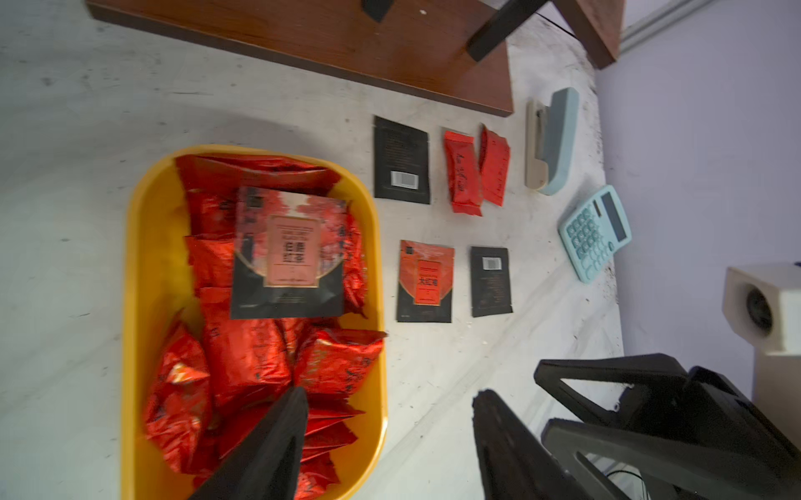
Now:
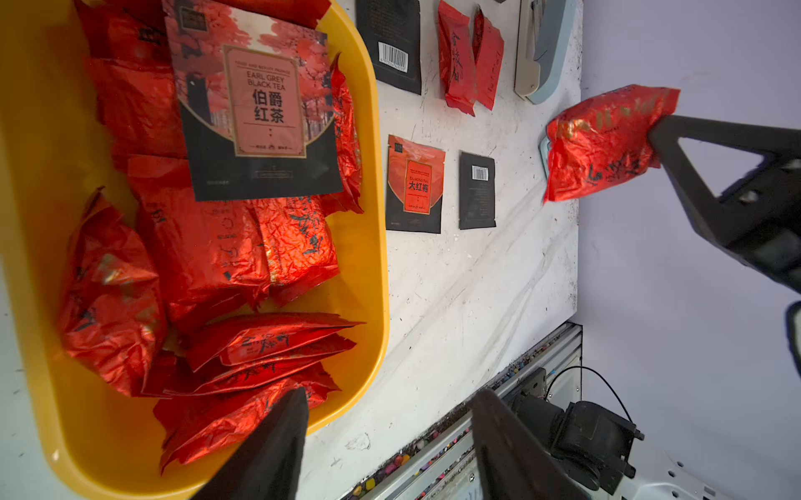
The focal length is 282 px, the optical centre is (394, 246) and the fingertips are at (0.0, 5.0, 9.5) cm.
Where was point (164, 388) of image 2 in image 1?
[202, 467]
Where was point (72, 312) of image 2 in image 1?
[152, 407]
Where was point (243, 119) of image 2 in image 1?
[274, 261]
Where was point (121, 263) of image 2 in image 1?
[186, 368]
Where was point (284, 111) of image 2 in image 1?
[305, 255]
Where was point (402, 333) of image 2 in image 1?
[412, 421]
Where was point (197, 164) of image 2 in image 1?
[236, 293]
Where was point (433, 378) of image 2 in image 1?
[446, 471]
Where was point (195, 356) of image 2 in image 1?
[226, 442]
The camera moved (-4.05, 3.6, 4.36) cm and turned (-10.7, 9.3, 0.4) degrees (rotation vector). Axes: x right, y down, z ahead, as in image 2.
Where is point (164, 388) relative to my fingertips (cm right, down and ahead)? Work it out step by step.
Match in image 1: (202, 467)
Lens distortion: small, but non-square pixels can throw off triangulation
Depth by eye: about 13.2 cm
Right of the camera: about -10.8 cm
Down from the camera: about 6.2 cm
Offset = (right, down, depth) - fingertips = (-10.8, 6.2, 13.2) - (0.0, 5.0, 9.5) = (-10.8, 1.2, 3.7) cm
Would the fingertips close on that exact spot? no
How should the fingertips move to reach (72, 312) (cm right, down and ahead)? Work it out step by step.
Match in image 1: (152, 407)
Lens distortion: small, but non-square pixels can throw off triangulation
Depth by eye: about 11.1 cm
Right of the camera: about -12.7 cm
Down from the camera: about 2.4 cm
Offset = (right, down, depth) - fingertips = (-12.7, 2.4, 11.1) - (0.0, 5.0, 9.5) = (-12.7, -2.6, 1.6) cm
Would the fingertips close on that exact spot? no
